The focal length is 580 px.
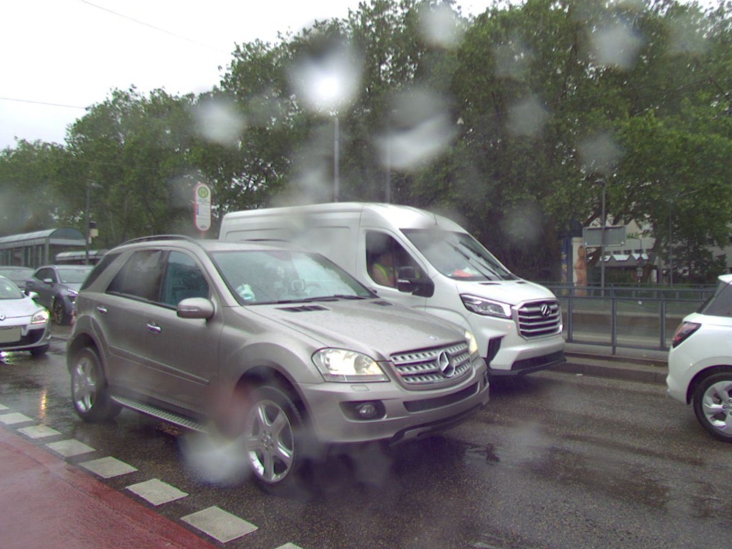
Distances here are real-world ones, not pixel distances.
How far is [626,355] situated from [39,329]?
943 cm

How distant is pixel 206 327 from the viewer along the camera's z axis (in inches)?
173

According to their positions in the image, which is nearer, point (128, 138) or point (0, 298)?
point (0, 298)

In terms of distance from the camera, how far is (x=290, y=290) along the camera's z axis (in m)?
5.00

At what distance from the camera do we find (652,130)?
28.1 metres

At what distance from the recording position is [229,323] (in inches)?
166

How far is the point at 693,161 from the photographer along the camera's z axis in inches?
1169

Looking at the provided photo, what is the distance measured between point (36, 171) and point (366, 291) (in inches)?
3282

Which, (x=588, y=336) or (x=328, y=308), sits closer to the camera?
(x=328, y=308)

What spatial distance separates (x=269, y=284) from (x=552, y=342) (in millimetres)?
3414

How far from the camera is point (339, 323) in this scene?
409 cm

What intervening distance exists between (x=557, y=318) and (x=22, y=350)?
842 cm

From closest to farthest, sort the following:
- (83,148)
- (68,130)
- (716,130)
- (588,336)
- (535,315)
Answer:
(535,315), (588,336), (716,130), (83,148), (68,130)

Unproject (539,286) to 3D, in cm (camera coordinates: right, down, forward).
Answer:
(226, 15, 743)

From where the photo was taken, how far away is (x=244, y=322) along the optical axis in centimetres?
415

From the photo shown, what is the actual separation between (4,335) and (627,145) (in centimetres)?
2857

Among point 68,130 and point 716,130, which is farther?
point 68,130

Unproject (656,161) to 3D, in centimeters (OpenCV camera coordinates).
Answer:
(1466, -553, 2826)

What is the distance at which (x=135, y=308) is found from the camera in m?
5.15

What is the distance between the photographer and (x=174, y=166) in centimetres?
5113

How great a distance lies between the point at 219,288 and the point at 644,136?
31.5 meters

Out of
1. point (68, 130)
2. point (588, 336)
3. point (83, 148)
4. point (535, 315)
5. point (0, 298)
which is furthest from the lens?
point (68, 130)

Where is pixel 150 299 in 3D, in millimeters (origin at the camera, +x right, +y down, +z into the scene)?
(-1781, 196, 4919)
